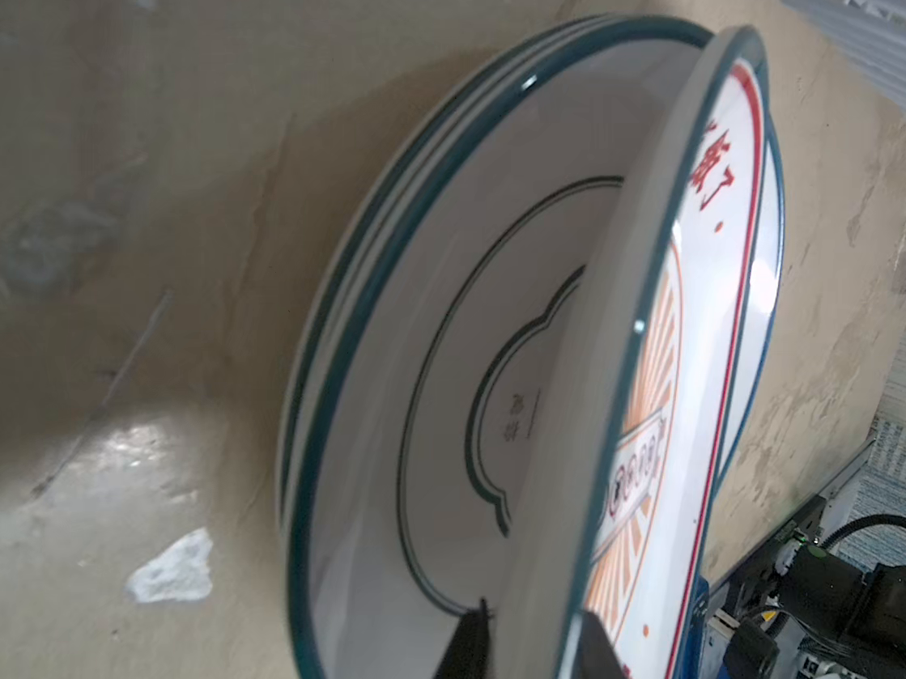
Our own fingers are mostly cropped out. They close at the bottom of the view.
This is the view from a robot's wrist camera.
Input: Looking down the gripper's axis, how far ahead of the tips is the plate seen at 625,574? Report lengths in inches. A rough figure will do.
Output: Approximately 2 inches.
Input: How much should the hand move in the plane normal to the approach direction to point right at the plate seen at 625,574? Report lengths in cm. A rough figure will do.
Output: Go 3 centimetres to the right and 5 centimetres down.
